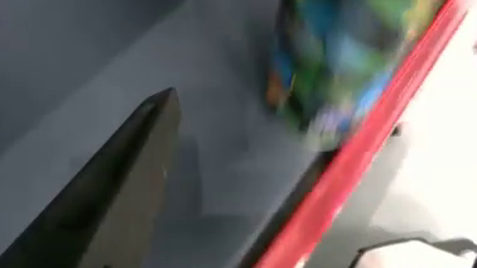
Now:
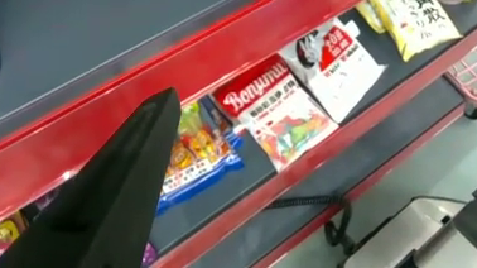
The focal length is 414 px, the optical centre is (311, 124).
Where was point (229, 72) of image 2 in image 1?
out of view
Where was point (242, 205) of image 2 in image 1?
out of view
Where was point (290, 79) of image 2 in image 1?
hidden
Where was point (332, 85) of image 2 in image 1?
hidden
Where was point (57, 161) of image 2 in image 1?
out of view
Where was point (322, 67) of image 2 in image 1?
hidden
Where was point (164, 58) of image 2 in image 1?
out of view
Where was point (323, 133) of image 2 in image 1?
hidden
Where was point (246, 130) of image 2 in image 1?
out of view
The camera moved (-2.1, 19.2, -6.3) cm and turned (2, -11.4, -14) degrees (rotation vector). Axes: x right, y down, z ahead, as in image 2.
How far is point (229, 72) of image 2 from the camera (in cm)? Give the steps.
Match in image 1: out of view, so can't triangulate
Depth by eye ~ 27.1 cm
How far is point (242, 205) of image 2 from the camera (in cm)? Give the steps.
Match in image 1: out of view, so can't triangulate
Depth by eye ~ 62.5 cm
